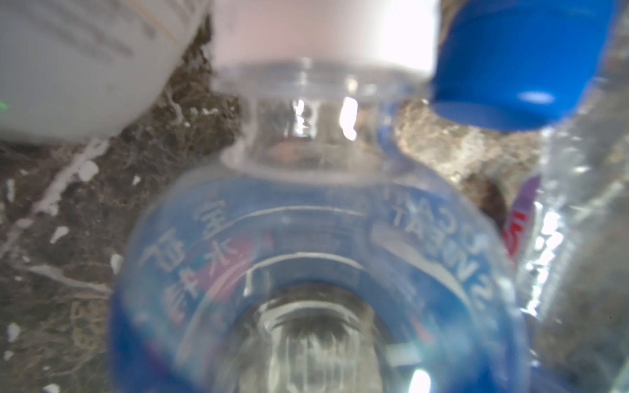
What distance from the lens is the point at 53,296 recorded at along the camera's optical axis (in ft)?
0.302

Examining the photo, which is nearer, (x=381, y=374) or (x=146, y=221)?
(x=381, y=374)

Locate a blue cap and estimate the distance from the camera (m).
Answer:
[521,51], 0.042 m

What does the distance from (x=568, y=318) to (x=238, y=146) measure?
17.6cm

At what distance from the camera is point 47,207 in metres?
0.085

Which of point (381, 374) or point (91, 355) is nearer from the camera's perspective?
point (381, 374)

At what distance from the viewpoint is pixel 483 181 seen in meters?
0.095

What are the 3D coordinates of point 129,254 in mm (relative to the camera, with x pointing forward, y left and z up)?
(87, 70, -24)

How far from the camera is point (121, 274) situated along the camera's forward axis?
0.284ft

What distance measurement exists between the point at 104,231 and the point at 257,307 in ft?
0.236

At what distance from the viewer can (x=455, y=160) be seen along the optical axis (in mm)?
92

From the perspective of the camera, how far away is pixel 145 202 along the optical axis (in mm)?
87

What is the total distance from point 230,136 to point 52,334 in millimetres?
113

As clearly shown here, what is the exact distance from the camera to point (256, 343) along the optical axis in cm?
6.3

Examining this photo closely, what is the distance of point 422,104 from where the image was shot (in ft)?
0.283

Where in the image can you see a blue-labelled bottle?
(307, 272)

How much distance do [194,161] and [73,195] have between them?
0.157ft

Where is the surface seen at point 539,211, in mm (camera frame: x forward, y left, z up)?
(92, -97, -9)
